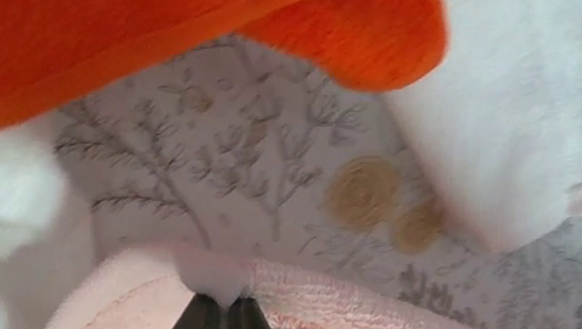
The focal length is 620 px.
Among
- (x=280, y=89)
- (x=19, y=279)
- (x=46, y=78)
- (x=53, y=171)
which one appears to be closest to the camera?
(x=46, y=78)

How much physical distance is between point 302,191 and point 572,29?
14.0 cm

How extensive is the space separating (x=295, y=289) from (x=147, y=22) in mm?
73

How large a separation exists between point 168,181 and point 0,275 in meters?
0.078

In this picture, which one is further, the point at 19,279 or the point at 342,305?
the point at 19,279

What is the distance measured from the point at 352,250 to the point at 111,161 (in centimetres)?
13.0

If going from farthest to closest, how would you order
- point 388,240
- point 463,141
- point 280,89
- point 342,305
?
1. point 388,240
2. point 463,141
3. point 280,89
4. point 342,305

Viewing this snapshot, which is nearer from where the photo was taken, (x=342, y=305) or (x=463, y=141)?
(x=342, y=305)

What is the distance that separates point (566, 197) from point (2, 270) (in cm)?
25.7

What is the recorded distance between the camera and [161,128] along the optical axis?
0.831 ft

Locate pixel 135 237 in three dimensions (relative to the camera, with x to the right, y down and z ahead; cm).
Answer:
(-6.8, 3.2, 26.5)

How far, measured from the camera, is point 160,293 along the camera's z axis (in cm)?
18.6

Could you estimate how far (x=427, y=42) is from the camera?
0.246m

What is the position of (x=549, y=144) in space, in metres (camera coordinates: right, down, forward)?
(0.120, -0.009, 0.301)

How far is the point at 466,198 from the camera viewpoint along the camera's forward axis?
0.992 feet

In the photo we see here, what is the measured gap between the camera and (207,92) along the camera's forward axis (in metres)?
0.255

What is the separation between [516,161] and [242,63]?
5.42 inches

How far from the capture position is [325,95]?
0.909 feet

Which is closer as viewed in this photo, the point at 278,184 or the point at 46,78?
the point at 46,78

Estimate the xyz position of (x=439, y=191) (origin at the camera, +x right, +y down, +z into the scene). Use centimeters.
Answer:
(7.1, 1.4, 30.7)

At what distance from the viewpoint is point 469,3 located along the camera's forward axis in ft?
0.876

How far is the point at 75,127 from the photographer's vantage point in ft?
0.779

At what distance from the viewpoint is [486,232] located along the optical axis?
30.9 centimetres
